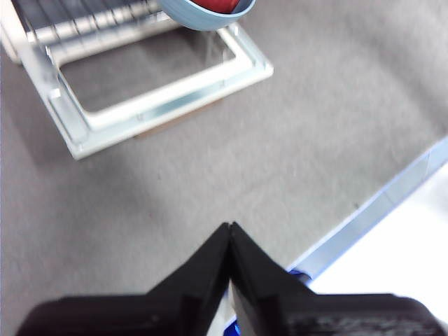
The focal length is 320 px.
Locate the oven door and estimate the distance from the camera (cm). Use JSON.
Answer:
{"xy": [169, 94], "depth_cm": 40.7}

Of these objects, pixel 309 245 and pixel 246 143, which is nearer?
pixel 309 245

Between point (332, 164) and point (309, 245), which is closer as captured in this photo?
point (309, 245)

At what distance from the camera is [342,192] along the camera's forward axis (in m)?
0.452

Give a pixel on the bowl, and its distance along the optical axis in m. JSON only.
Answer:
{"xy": [206, 10], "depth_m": 0.352}

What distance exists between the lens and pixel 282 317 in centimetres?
5.2

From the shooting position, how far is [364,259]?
417 millimetres

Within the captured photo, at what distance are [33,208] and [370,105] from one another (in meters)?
0.509

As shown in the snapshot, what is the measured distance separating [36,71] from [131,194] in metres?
0.185

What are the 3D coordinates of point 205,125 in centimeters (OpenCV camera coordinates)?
(-3.3, -6.2, 45.1)

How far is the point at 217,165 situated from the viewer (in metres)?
0.428

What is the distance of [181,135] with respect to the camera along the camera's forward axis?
1.429 feet

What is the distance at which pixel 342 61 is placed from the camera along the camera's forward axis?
0.565 meters

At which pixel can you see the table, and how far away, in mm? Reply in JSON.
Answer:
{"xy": [231, 161], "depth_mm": 435}

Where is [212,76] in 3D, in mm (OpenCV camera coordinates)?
(-23, -126, 434)

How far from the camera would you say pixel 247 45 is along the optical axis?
0.471 metres

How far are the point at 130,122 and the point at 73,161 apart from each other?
0.284 ft

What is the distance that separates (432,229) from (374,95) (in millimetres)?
234

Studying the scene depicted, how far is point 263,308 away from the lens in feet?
0.219
